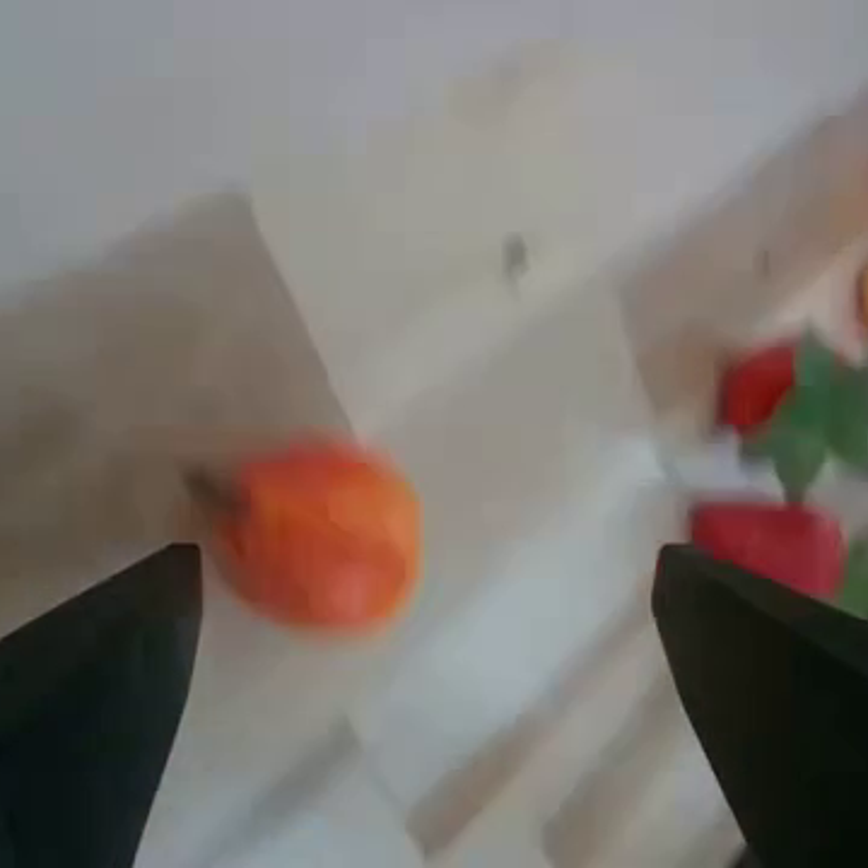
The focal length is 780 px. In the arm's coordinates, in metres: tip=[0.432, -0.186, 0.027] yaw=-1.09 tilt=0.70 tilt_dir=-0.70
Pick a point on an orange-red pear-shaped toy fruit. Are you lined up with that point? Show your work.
Orange-red pear-shaped toy fruit: at (314, 507)
Going straight down, the gripper lands at: (411, 567)
Offset right in the image ~ -0.017 m
Offset up in the image ~ 0.011 m
Image right, in the arm's axes = (cos(yaw), sin(yaw)) = (cos(-1.09), sin(-1.09)) = (0.462, -0.887)
Image up, in the arm's axes = (-sin(yaw), cos(yaw)) = (0.887, 0.462)
Move = offset right * image right + offset up * image up = -0.017 * (0.462, -0.887) + 0.011 * (0.887, 0.462) = (0.002, 0.020) m
Target = tip + move = (0.432, -0.186) + (0.002, 0.020) = (0.434, -0.166) m
Distance to move = sqrt(0.002**2 + 0.020**2) = 0.02010 m
Lined up (within 0.02 m)? 0.02010 >= 0.02, so no
